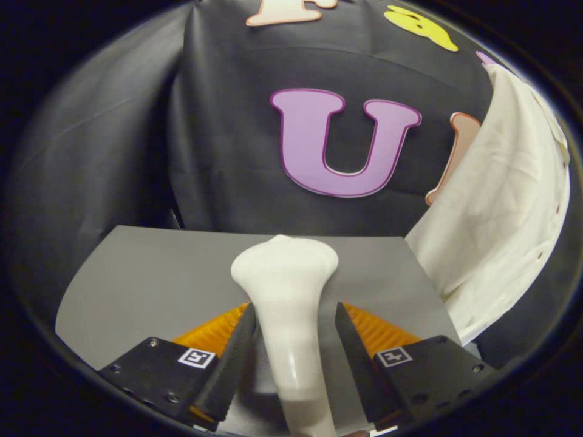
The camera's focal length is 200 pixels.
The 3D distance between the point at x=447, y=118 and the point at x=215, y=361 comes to 590 millimetres.
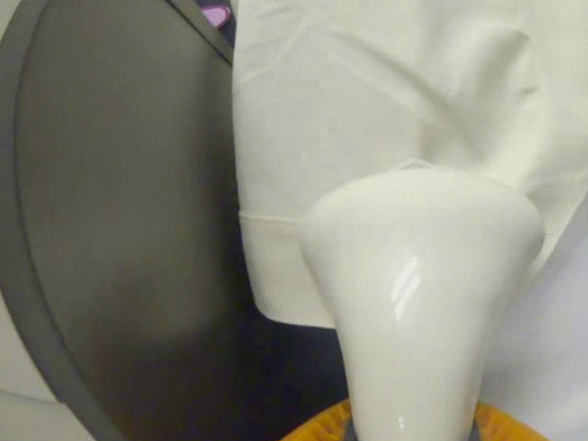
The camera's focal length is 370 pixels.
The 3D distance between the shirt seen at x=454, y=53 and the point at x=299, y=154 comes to 111 millimetres.
